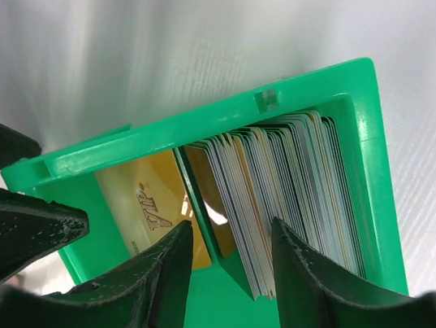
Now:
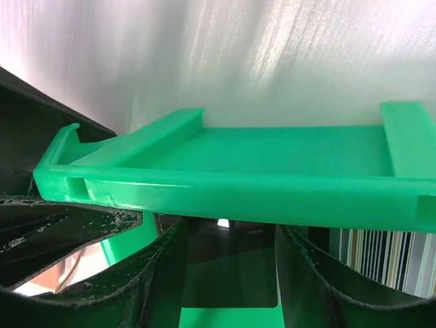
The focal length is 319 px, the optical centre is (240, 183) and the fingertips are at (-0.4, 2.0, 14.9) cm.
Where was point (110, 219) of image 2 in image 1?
[58, 227]
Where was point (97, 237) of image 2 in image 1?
[47, 248]
